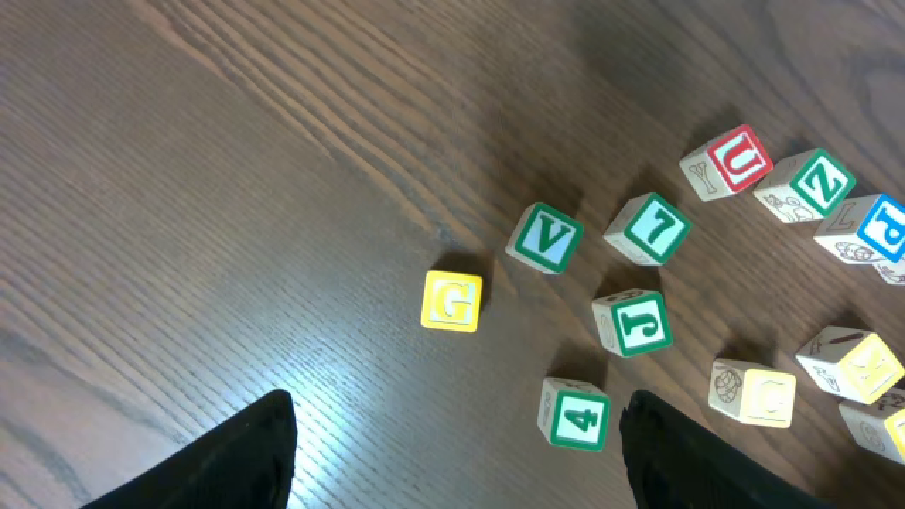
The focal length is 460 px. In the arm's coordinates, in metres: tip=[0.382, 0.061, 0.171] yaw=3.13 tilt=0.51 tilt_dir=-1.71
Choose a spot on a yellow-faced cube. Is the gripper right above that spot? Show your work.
Yellow-faced cube: at (450, 306)
Going straight down, the gripper lands at: (431, 326)
Error right in the picture ≈ 0.009 m
Error up in the picture ≈ 0.014 m
Picture right, in the arm's axes = (cos(yaw), sin(yaw)) = (cos(3.13), sin(3.13)) = (-1.000, 0.012)
Picture up, in the arm's axes = (-sin(yaw), cos(yaw)) = (-0.012, -1.000)
Move = error right × picture right + error up × picture up = 0.009 × (-1.000, 0.012) + 0.014 × (-0.012, -1.000) = (-0.009, -0.014) m
Goal = tip + move = (0.382, 0.061) + (-0.009, -0.014) = (0.373, 0.047) m
Length of the move = √((-0.009)² + (-0.014)²) = 0.017 m
Lined up (within 0.02 m)? 0.017 < 0.02, so yes
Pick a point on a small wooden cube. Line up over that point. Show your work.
Small wooden cube: at (573, 412)
Going straight down, the gripper lands at: (431, 326)
Error right in the picture ≈ 0.076 m
Error up in the picture ≈ -0.043 m
Picture right, in the arm's axes = (cos(yaw), sin(yaw)) = (cos(3.13), sin(3.13)) = (-1.000, 0.012)
Picture up, in the arm's axes = (-sin(yaw), cos(yaw)) = (-0.012, -1.000)
Move = error right × picture right + error up × picture up = 0.076 × (-1.000, 0.012) + (-0.043) × (-0.012, -1.000) = (-0.075, 0.044) m
Goal = tip + move = (0.382, 0.061) + (-0.075, 0.044) = (0.307, 0.105) m
Length of the move = √((-0.075)² + 0.044²) = 0.087 m
Lined up to begin with (within 0.02 m)? 0.087 ≥ 0.02, so no
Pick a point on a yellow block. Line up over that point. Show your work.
Yellow block: at (768, 389)
Going straight down, the gripper lands at: (431, 326)
Error right in the picture ≈ 0.184 m
Error up in the picture ≈ -0.031 m
Picture right, in the arm's axes = (cos(yaw), sin(yaw)) = (cos(3.13), sin(3.13)) = (-1.000, 0.012)
Picture up, in the arm's axes = (-sin(yaw), cos(yaw)) = (-0.012, -1.000)
Move = error right × picture right + error up × picture up = 0.184 × (-1.000, 0.012) + (-0.031) × (-0.012, -1.000) = (-0.184, 0.033) m
Goal = tip + move = (0.382, 0.061) + (-0.184, 0.033) = (0.198, 0.094) m
Length of the move = √((-0.184)² + 0.033²) = 0.187 m
Lined up to begin with (within 0.02 m)? 0.187 ≥ 0.02, so no
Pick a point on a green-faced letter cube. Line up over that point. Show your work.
Green-faced letter cube: at (629, 311)
Going straight down, the gripper lands at: (431, 326)
Error right in the picture ≈ 0.106 m
Error up in the picture ≈ 0.011 m
Picture right, in the arm's axes = (cos(yaw), sin(yaw)) = (cos(3.13), sin(3.13)) = (-1.000, 0.012)
Picture up, in the arm's axes = (-sin(yaw), cos(yaw)) = (-0.012, -1.000)
Move = error right × picture right + error up × picture up = 0.106 × (-1.000, 0.012) + 0.011 × (-0.012, -1.000) = (-0.106, -0.010) m
Goal = tip + move = (0.382, 0.061) + (-0.106, -0.010) = (0.276, 0.051) m
Length of the move = √((-0.106)² + (-0.010)²) = 0.106 m
Lined up to begin with (within 0.02 m)? 0.106 ≥ 0.02, so no
